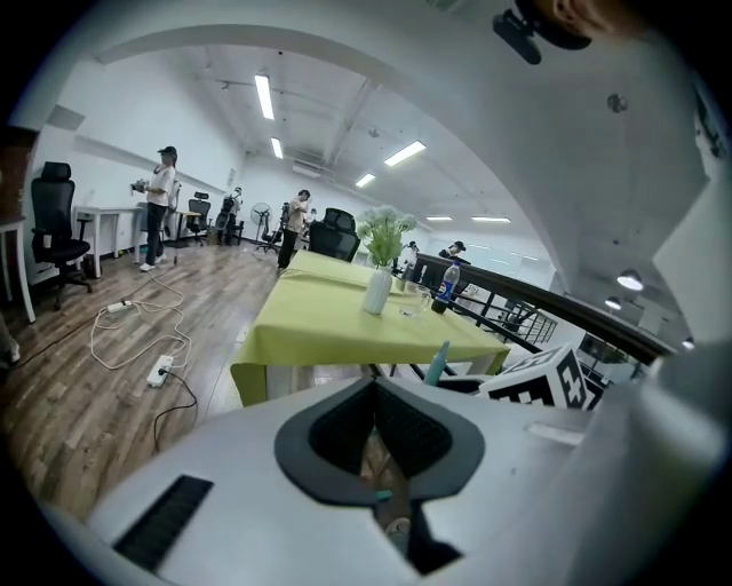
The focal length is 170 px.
1. depth from camera for point (x=415, y=350)
Give it in cm. Round it.
35 cm
2. What's the spatial distance between point (x=349, y=181) and point (x=415, y=350), in cm? Round it.
629 cm
3. what depth is point (x=350, y=332) at
Give it in cm. Round it.
31 cm
4. Guess how far point (x=212, y=277) is from the lens. Give it in cm. Round it.
190 cm
5. I need to know: is point (x=438, y=401) over 13 cm from the camera?
no
6. does the camera sit more than 150 cm from point (x=407, y=148)
yes
